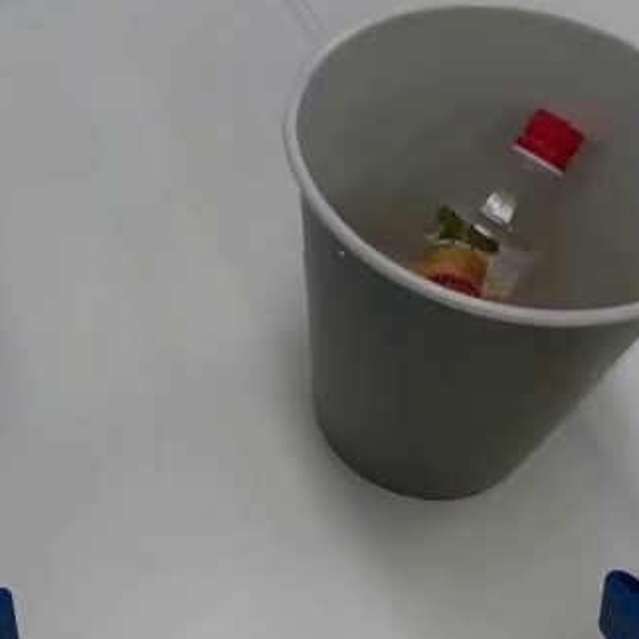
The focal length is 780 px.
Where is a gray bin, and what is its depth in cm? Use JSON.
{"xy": [372, 137], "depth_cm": 43.5}
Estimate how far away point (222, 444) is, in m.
0.504
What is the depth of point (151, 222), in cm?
59.9
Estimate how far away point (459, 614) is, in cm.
45.6
